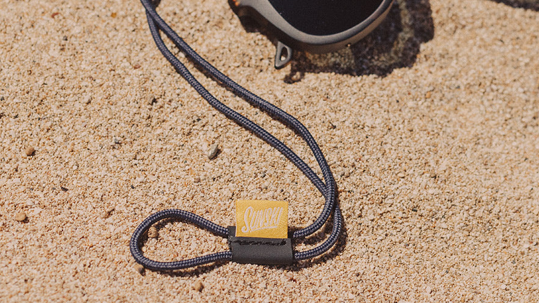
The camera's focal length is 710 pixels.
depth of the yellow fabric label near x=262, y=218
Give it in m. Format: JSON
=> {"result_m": 0.238}
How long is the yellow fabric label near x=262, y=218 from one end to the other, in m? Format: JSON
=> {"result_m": 0.017}
